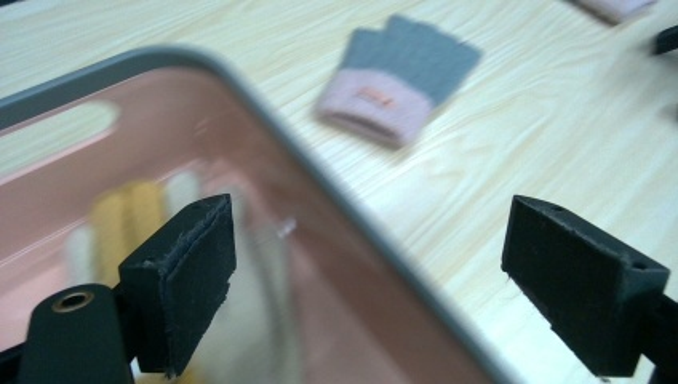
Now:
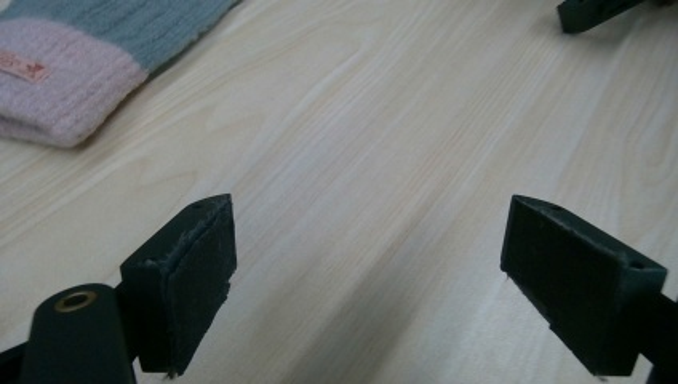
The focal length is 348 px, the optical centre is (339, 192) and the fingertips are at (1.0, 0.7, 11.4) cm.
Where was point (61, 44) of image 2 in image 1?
[396, 88]
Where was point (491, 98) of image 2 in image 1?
[631, 159]
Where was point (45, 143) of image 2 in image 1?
[386, 141]
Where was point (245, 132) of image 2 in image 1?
[484, 155]
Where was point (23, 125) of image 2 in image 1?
[378, 131]
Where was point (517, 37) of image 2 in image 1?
[649, 120]
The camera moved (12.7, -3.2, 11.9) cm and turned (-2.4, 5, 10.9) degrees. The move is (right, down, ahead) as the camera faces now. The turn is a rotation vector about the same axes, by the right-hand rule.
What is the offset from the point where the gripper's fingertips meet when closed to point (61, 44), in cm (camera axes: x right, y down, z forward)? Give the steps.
Same point in image 1: (396, 88)
Lens distortion: small
Without the rotation = (396, 88) rotated by (2.4, -5, -10.9) degrees = (344, 67)
Shift in x = 344 − 61 = 283 px
Pixels from centre = 344 − 339 = 5 px
Depth = (focal length × move right − pixels from centre × move ahead) ÷ shift = (348 × 12.7 − 5 × 11.9) ÷ 283 = (4419.6 − 59.5) ÷ 283 = 4360.1 ÷ 283 = 15.4 cm
Right of the camera = (x − centre x) × depth ÷ focal length = (61 − 339) × 15.4 ÷ 348 = -12.3 cm
Down from the camera = (y − centre y) × depth ÷ focal length = (44 − 192) × 15.4 ÷ 348 = -6.5 cm
Offset = (right, down, depth) − fingertips = (-12.3, -6.5, 15.4) − (1.0, 0.7, 11.4) = (-13.3, -7.2, 4.0) cm
Between the fingers? no
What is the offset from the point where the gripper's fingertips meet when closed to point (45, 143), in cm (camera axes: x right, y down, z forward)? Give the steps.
Same point in image 1: (386, 141)
Lens distortion: small
Without the rotation = (386, 141) rotated by (2.4, -5, -10.9) degrees = (344, 121)
Shift in x = 344 − 45 = 299 px
Pixels from centre = 344 − 339 = 5 px
Depth = (focal length × move right − pixels from centre × move ahead) ÷ shift = (348 × 12.7 − 5 × 11.9) ÷ 299 = (4419.6 − 59.5) ÷ 299 = 4360.1 ÷ 299 = 14.6 cm
Right of the camera ≈ -12.5 cm
Down from the camera ≈ -2.1 cm
Offset = (right, down, depth) − fingertips = (-12.5, -2.1, 14.6) − (1.0, 0.7, 11.4) = (-13.5, -2.8, 3.2) cm
Between the fingers? no
